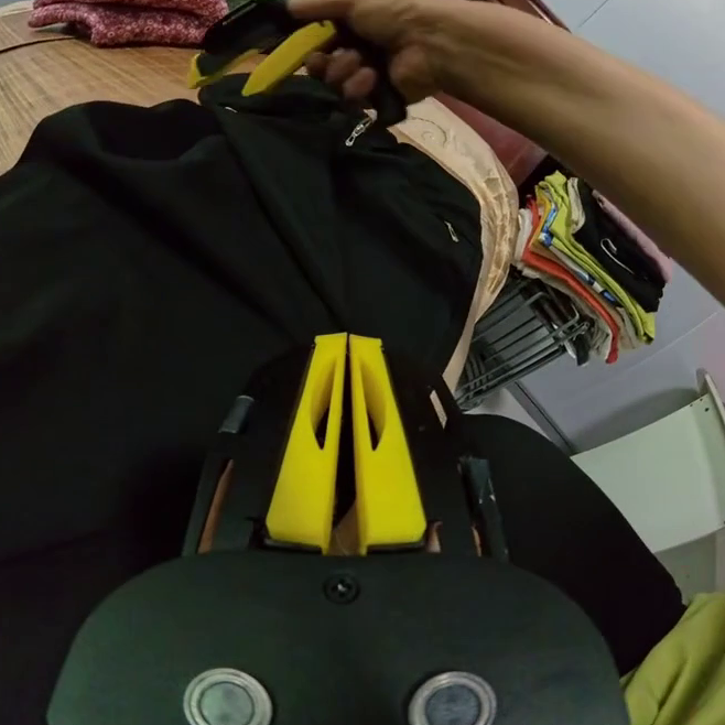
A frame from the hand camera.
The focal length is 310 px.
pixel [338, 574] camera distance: 5 cm
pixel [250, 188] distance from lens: 24 cm
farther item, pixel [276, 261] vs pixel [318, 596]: pixel [276, 261]
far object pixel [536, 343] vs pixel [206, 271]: pixel [536, 343]
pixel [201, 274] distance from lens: 21 cm
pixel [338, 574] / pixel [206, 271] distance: 22 cm
